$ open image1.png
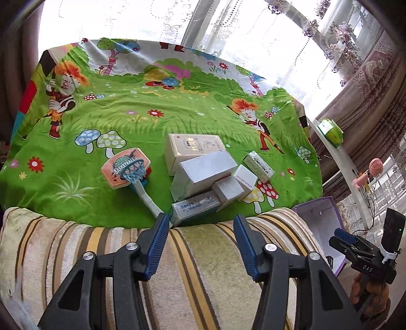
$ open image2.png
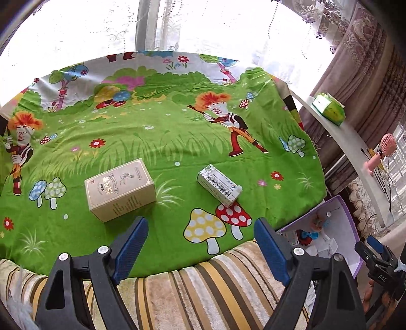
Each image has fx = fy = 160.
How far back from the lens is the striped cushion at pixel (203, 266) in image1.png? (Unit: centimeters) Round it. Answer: 13 cm
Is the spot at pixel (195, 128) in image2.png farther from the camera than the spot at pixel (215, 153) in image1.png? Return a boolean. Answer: True
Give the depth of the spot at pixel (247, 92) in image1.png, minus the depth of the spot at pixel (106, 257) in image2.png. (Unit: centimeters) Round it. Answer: 50 cm
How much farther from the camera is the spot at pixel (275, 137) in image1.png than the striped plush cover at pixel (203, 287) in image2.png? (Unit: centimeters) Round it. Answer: 36 cm
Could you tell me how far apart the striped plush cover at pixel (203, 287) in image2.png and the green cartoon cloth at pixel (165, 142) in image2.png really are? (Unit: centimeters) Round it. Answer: 27 cm
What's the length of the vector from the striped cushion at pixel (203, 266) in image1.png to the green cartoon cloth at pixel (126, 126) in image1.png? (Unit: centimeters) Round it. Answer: 29 cm
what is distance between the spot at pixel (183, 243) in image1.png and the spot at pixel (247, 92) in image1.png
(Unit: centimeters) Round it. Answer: 63 cm
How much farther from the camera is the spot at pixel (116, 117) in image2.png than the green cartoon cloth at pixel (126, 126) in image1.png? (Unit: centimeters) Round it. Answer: 7 cm
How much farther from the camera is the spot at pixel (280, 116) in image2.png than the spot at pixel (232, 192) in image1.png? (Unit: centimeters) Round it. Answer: 16 cm
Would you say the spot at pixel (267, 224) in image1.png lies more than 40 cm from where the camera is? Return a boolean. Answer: False
